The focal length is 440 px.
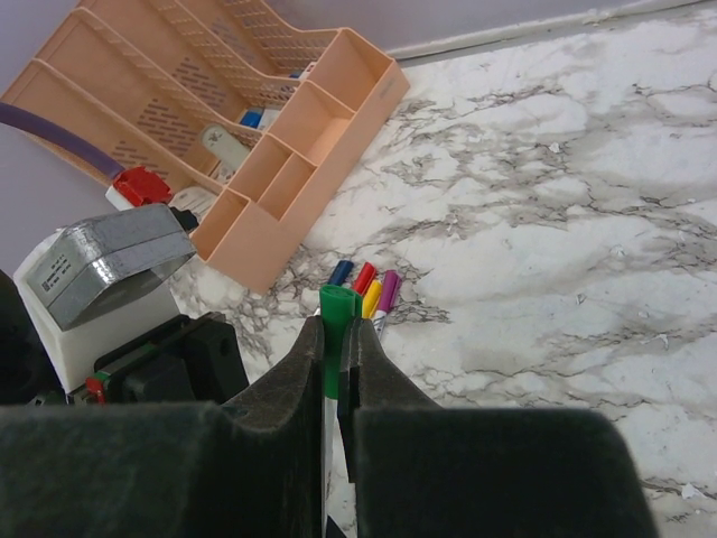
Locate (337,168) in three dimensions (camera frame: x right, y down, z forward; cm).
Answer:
(-2.7, -12.3, 52.9)

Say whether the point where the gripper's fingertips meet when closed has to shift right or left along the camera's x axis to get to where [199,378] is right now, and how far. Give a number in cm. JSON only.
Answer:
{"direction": "left", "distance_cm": 6.5}

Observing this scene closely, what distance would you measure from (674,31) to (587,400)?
33.6 cm

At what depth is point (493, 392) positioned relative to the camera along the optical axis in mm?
330

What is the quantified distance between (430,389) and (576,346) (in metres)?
0.115

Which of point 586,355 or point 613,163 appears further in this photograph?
point 613,163

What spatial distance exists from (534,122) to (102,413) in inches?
18.11

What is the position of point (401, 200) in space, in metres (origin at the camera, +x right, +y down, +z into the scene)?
(0.044, -0.076, 0.474)

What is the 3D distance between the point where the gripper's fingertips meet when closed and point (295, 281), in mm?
365

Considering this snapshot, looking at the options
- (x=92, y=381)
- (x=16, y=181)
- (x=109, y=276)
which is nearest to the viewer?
(x=109, y=276)

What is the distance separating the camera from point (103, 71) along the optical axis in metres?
0.604

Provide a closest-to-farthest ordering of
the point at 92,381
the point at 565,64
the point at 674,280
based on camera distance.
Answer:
1. the point at 92,381
2. the point at 674,280
3. the point at 565,64

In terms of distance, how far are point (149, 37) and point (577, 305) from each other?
0.656 metres

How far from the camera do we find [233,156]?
0.616 m

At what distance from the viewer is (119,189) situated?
17.7 centimetres

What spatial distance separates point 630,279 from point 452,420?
336 mm

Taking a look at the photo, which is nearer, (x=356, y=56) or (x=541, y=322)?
(x=541, y=322)

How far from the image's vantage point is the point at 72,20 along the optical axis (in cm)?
56.1

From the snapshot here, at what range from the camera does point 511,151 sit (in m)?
0.423

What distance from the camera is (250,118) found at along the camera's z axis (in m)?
0.708

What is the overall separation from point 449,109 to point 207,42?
1.185 ft

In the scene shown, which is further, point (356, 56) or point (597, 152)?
point (356, 56)

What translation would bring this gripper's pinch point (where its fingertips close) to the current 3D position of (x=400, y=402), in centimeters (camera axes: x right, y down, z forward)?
(1.4, 0.5, -7.2)

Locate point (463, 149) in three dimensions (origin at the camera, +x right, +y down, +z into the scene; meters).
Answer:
(0.107, -0.127, 0.459)

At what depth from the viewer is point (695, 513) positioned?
241 millimetres

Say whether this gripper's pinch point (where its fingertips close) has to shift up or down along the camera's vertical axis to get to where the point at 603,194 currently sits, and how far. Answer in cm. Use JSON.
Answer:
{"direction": "up", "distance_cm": 8.0}

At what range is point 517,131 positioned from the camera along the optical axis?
43.1cm
